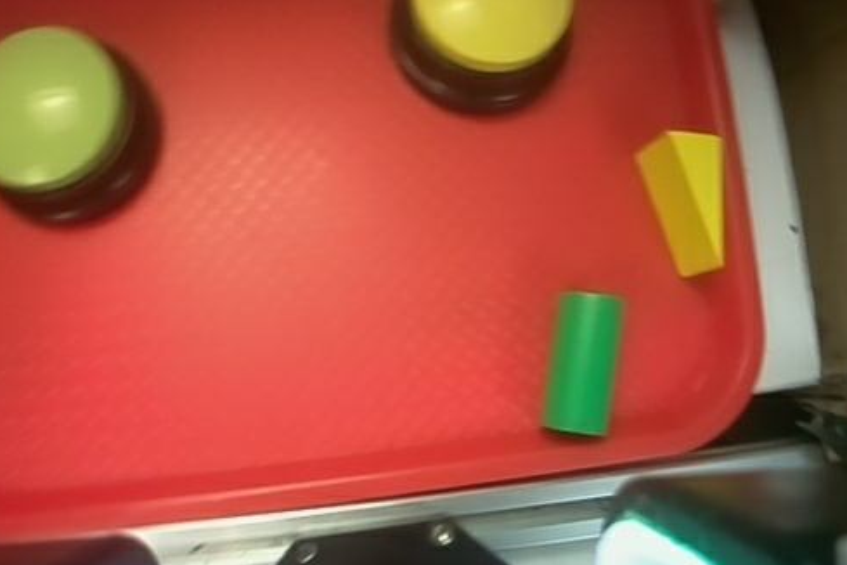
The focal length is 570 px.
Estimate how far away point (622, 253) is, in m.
0.286
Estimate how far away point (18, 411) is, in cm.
26.7
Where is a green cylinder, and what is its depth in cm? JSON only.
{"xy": [581, 363], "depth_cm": 25.8}
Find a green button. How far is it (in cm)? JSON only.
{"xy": [45, 115], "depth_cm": 23.8}
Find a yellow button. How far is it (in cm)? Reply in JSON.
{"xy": [489, 14], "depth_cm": 25.1}
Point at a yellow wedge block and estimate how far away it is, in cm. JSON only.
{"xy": [685, 200], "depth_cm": 26.7}
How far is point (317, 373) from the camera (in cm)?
27.6
